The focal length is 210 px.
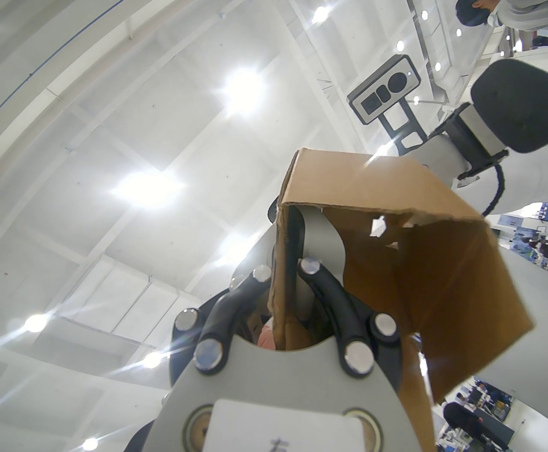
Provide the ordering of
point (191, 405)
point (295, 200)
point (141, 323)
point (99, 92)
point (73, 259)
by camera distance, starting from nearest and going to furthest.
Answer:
point (191, 405) < point (295, 200) < point (99, 92) < point (73, 259) < point (141, 323)

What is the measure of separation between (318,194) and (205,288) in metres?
5.588

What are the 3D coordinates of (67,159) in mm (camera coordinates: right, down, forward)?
(-3543, -923, 3051)

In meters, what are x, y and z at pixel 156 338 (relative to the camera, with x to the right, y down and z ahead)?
(-3.392, 3.315, 5.264)

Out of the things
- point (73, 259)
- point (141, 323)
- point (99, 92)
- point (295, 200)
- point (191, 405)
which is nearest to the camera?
point (191, 405)

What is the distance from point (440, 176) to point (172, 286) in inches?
229.77

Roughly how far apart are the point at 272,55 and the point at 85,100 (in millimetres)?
3269

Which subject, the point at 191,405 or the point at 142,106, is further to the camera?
the point at 142,106

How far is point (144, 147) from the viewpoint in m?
3.629

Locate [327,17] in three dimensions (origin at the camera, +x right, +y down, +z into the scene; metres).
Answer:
(0.810, -3.587, 3.540)

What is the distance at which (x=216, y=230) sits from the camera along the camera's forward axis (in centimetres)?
468.2

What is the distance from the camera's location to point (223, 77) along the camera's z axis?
3577 mm

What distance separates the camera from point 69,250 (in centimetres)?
383.5

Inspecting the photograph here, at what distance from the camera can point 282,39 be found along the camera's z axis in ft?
11.474

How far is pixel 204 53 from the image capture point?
11.048 ft

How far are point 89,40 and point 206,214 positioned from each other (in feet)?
10.622

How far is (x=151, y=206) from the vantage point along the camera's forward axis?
4.143m

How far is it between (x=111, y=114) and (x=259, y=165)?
2720 mm

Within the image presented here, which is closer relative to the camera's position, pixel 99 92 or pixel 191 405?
pixel 191 405

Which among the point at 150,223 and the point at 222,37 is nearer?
the point at 222,37

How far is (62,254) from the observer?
385.1cm

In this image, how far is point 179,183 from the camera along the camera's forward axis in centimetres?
408.3

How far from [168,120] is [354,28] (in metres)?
3.863
